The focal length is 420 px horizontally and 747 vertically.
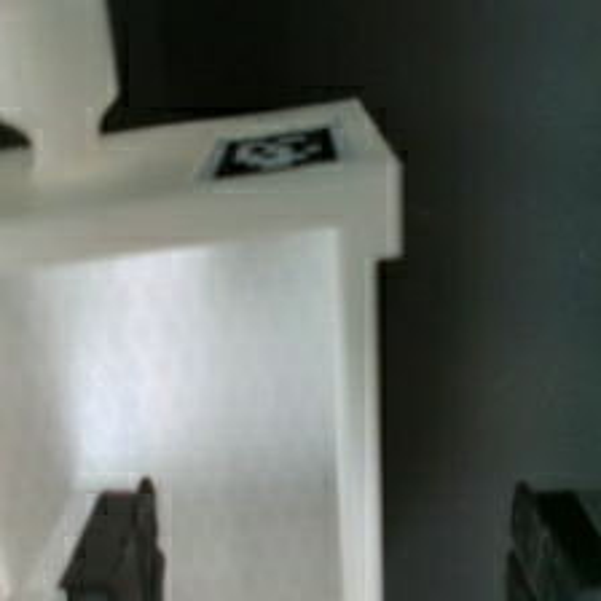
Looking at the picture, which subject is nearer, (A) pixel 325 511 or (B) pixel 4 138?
(B) pixel 4 138

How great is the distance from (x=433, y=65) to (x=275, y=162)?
4.9cm

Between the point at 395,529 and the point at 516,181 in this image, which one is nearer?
the point at 516,181

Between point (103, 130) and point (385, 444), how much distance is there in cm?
8.5

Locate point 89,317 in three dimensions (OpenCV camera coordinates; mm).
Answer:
(-54, 3, 108)

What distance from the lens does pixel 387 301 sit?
110mm

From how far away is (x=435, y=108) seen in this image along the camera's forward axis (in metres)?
0.101

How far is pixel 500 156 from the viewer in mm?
103

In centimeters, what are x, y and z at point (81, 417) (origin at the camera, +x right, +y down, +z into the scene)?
(-5.9, 1.8, 11.3)

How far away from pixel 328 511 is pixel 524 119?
0.076 m

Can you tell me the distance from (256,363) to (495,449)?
0.225 ft

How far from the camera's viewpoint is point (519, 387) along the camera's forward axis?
0.116 meters

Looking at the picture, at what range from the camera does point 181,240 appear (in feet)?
0.197

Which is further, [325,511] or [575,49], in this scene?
[325,511]

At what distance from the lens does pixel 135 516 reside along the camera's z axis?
0.075 m

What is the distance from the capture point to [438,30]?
9.7cm

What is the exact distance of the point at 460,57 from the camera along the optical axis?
9.9 centimetres

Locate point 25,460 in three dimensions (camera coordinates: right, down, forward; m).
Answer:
(-0.076, 0.025, 0.115)

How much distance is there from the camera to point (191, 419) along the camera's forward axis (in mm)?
114

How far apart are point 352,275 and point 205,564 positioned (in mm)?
84
